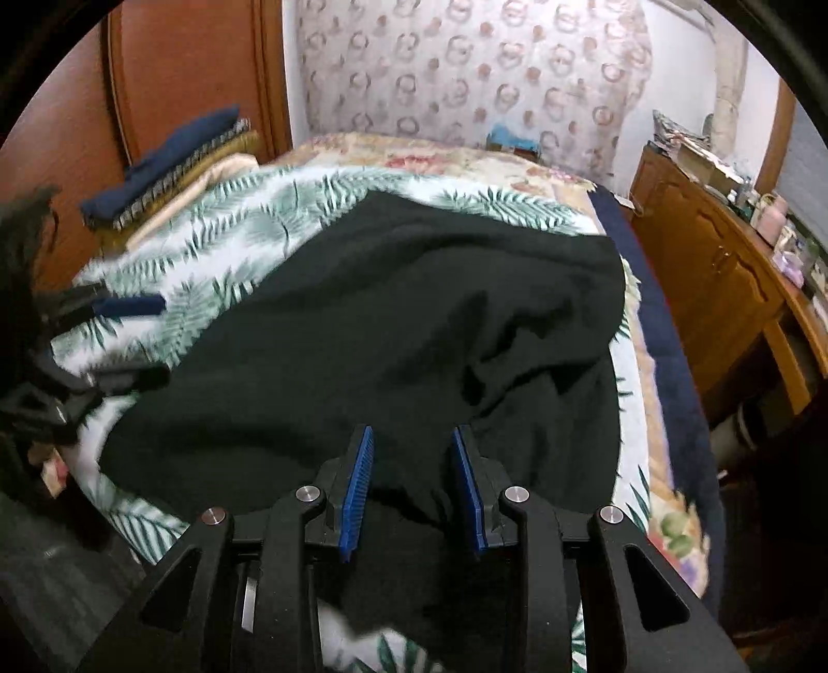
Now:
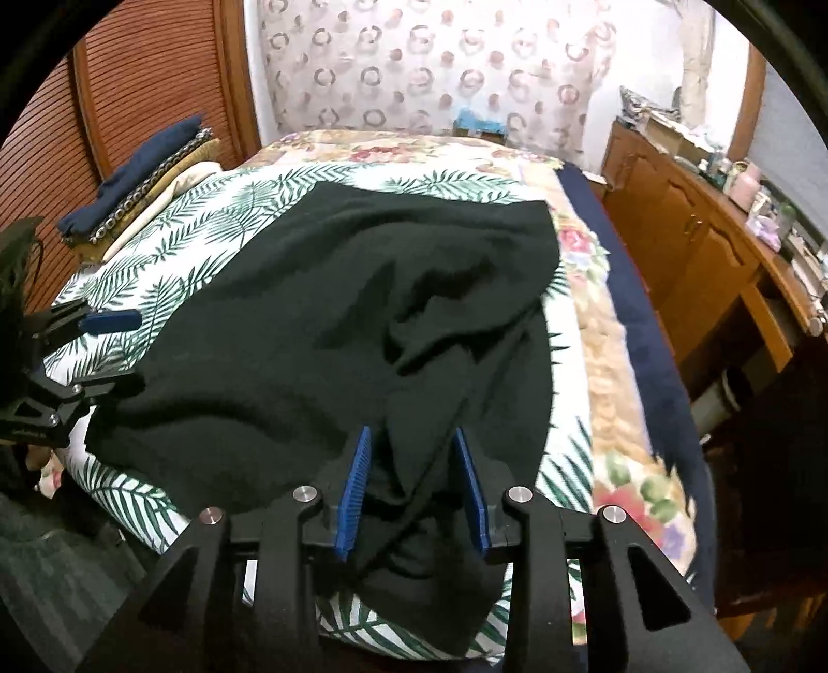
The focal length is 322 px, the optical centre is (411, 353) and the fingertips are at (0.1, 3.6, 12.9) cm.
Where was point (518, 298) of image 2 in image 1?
[594, 344]
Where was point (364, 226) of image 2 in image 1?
[429, 247]
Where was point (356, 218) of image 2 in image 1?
[420, 237]
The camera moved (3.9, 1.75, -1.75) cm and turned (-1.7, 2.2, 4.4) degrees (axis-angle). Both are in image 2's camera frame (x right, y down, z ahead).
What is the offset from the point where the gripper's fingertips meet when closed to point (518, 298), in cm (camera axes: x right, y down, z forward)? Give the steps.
In image 1: (594, 344)
Lens distortion: too large to triangulate
Depth by eye ≈ 20.9 cm
Right of the camera ≈ 7.3 cm
Down from the camera ≈ -3.7 cm
From the fingertips = (right, down, depth) - fingertips = (7.3, -3.7, 20.9) - (0.1, 3.6, 12.9) = (7.2, -7.3, 8.0) cm
Between the fingers? no
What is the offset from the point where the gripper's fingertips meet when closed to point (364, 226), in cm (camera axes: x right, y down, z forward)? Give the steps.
In image 1: (429, 247)
Lens distortion: too large to triangulate
Depth by eye ≈ 23.7 cm
Right of the camera ≈ -3.7 cm
Down from the camera ≈ -10.0 cm
From the fingertips = (right, down, depth) - fingertips = (-3.7, -10.0, 23.7) - (0.1, 3.6, 12.9) = (-3.8, -13.6, 10.8) cm
Between the fingers? no
